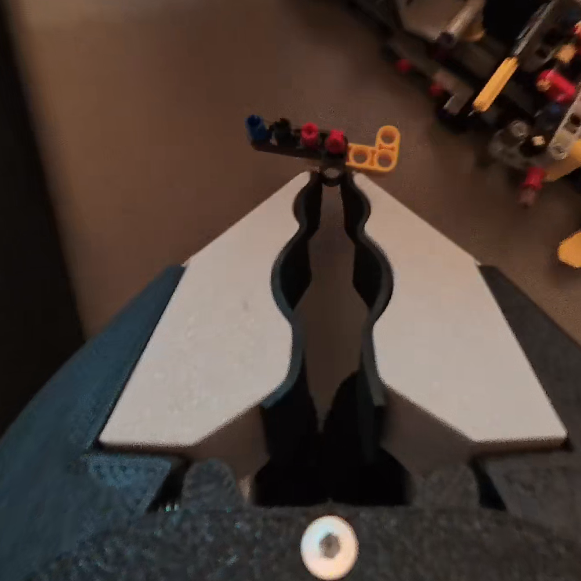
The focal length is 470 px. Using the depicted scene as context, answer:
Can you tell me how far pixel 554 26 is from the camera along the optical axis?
15.0cm

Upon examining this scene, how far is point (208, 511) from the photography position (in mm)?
58

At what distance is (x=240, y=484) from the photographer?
8.1cm

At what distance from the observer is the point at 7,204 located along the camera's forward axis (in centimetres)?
14.1

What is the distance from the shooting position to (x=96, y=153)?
0.16 metres

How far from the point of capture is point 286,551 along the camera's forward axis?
54 mm

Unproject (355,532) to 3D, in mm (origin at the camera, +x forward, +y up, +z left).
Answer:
(55, -26, -8)

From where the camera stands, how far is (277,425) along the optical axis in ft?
0.25

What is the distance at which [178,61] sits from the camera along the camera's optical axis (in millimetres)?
169

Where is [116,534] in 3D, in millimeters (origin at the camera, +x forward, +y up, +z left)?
(57, -26, 18)

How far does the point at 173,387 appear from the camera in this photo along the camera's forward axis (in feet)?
0.25
